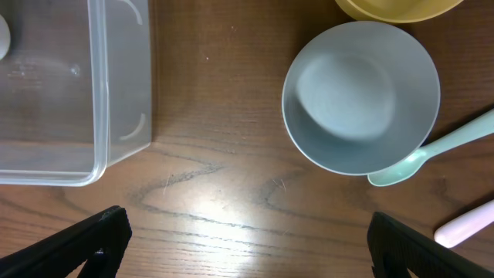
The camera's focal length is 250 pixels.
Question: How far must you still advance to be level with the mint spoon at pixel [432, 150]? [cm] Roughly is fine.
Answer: 13 centimetres.

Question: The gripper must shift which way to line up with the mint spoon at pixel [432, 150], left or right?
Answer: Right.

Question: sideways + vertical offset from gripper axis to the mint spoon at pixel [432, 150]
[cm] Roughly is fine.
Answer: Right 17 centimetres; down 4 centimetres.

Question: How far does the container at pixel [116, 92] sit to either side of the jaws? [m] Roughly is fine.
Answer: Left 0.12 metres.

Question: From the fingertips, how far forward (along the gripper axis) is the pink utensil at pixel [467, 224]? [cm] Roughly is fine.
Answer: 11 centimetres.

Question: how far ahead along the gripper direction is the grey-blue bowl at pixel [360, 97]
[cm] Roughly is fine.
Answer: 16 centimetres.

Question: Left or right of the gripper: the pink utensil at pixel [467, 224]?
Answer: Right.

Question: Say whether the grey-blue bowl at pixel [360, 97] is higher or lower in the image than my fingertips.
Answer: Higher.

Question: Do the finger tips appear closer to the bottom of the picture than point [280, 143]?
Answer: Yes.

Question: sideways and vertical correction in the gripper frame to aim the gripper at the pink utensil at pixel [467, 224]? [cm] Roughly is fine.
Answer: Right 21 centimetres; down 10 centimetres.

